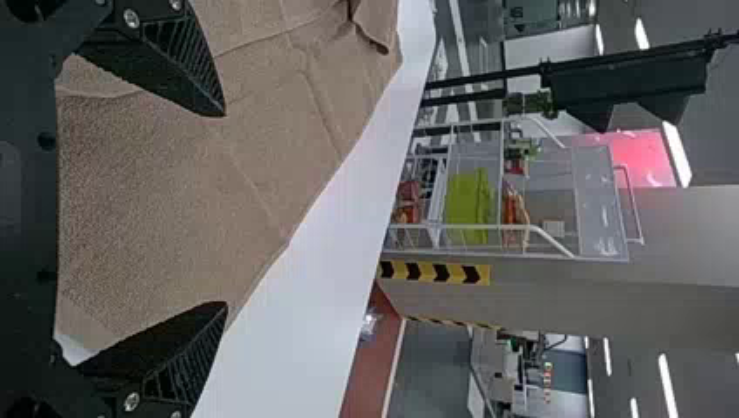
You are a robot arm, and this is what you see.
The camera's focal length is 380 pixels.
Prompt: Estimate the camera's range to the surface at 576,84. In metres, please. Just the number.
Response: 2.087

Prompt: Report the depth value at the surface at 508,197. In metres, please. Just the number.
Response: 1.766

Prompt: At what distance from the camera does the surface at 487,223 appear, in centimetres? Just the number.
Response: 178.2

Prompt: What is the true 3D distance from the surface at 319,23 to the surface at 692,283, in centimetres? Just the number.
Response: 226.1

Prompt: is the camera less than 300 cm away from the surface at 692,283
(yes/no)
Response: Yes

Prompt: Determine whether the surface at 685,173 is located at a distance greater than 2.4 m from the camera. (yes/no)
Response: Yes

